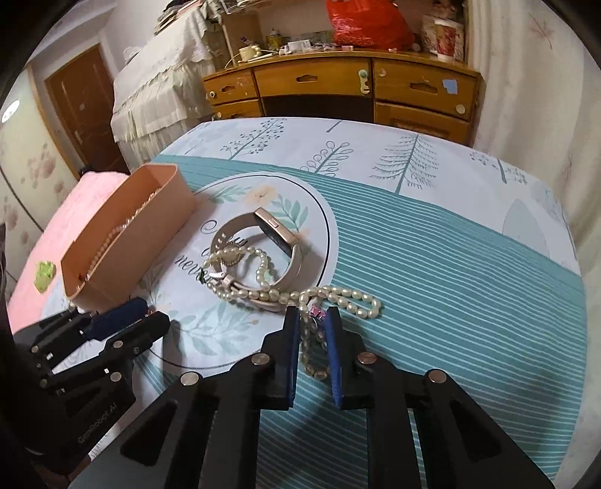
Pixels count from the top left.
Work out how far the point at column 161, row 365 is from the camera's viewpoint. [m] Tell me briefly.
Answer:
The estimated depth of the point at column 161, row 365 from the camera is 0.127 m.
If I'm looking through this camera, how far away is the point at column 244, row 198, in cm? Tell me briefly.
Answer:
Looking through the camera, the point at column 244, row 198 is about 21.2 cm away.
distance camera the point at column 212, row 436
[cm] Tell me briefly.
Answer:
The camera is separated from the point at column 212, row 436 by 4.2 cm.
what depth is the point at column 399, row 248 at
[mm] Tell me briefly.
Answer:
The estimated depth of the point at column 399, row 248 from the camera is 154 mm.
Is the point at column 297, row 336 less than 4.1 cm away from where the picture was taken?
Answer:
No
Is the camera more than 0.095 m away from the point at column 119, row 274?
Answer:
Yes
